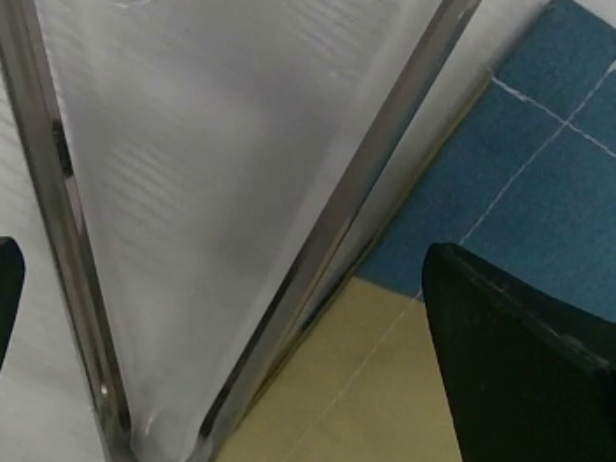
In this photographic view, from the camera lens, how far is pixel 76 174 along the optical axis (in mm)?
169

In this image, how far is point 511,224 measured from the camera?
7.10 inches

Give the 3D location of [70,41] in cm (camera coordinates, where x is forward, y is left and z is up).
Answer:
(15.5, 5.6, 4.5)

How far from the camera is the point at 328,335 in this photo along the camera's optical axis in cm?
18.9

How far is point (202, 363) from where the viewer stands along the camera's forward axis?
0.633 feet

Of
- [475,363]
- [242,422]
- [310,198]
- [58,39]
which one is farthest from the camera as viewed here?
[242,422]

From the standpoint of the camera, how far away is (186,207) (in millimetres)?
174

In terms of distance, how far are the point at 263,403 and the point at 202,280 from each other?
0.135 feet

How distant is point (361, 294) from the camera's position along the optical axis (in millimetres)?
185

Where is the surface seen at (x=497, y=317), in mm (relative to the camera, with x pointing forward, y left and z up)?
(111, -29, -13)

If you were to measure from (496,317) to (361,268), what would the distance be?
2.84 inches

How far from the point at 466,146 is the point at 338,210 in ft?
0.116

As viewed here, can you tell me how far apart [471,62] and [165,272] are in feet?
0.308

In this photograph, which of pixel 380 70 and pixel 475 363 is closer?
pixel 475 363

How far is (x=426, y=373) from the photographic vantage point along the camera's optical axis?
197 millimetres

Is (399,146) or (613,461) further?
(399,146)

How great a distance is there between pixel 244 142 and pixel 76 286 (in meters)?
0.061

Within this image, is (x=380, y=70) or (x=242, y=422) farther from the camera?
(x=242, y=422)

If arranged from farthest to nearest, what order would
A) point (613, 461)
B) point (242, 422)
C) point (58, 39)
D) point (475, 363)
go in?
point (242, 422), point (58, 39), point (475, 363), point (613, 461)

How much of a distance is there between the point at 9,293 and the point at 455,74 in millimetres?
114

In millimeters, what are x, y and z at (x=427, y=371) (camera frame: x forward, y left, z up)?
(197, -33, -39)

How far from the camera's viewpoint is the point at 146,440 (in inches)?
7.97

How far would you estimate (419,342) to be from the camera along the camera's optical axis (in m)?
0.193
